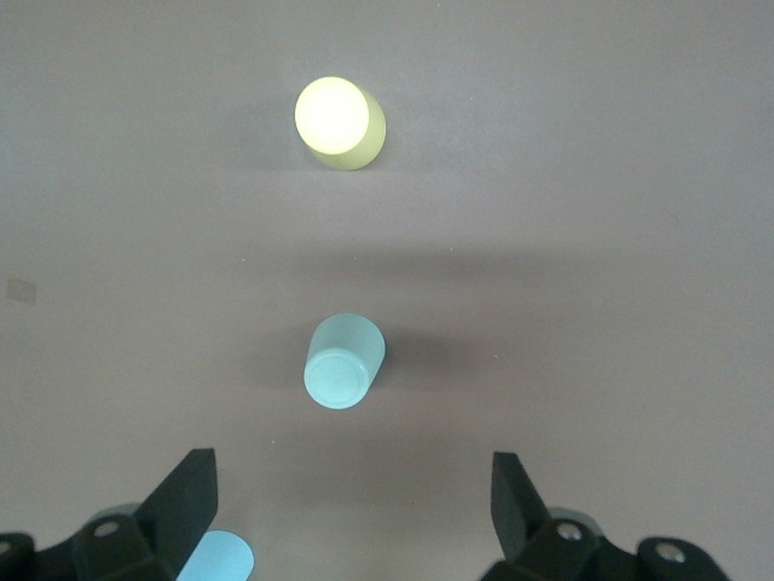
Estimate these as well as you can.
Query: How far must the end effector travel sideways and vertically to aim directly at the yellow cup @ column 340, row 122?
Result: Left: 0.025 m and up: 0.165 m
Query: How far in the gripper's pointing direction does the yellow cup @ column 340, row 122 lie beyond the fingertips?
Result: 0.211 m
